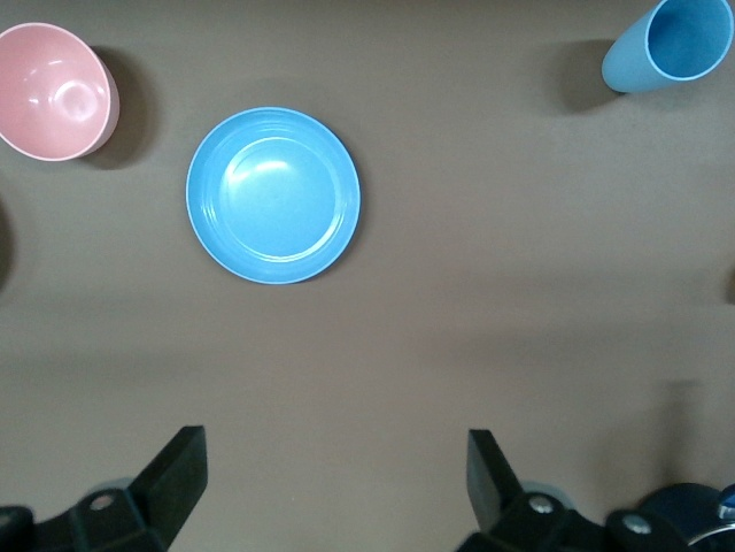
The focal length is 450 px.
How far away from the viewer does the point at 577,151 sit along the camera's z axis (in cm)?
51.8

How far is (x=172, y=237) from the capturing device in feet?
1.776

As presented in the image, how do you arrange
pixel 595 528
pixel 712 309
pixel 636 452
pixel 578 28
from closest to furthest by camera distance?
pixel 595 528, pixel 578 28, pixel 712 309, pixel 636 452

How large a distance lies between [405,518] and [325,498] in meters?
0.114

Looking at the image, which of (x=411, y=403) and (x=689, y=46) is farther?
(x=411, y=403)

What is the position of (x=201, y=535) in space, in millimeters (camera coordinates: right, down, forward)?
(-237, 361, 617)

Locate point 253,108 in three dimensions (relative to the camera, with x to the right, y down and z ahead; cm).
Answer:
(-13.6, -19.6, 51.4)

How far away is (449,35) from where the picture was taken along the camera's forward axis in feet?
1.630

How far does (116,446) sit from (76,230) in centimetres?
29.0

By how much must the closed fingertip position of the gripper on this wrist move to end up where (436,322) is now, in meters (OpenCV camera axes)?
(0.094, -0.004, 0.393)

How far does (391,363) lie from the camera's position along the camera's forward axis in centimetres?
56.8

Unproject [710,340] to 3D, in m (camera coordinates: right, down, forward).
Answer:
(0.431, 0.080, 0.559)

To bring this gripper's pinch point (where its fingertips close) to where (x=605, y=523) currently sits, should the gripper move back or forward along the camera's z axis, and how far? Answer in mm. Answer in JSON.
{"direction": "back", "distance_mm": 65}

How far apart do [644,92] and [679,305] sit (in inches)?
10.27

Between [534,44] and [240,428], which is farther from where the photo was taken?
[240,428]

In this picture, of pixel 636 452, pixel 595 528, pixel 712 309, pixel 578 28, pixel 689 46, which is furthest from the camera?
pixel 636 452

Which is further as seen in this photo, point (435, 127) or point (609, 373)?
point (609, 373)

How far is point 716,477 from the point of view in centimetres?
59.4

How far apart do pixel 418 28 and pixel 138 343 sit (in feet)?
1.675

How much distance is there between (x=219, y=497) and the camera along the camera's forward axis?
0.605m

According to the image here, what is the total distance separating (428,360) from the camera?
0.566 m

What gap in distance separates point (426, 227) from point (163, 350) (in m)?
0.368

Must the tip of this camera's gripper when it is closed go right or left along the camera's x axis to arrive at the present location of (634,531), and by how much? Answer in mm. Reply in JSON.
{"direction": "right", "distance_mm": 67}

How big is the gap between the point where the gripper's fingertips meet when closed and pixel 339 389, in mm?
420

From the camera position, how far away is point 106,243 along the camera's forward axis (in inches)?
21.37

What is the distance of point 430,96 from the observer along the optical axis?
50.9cm

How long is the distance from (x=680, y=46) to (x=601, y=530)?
0.535 meters
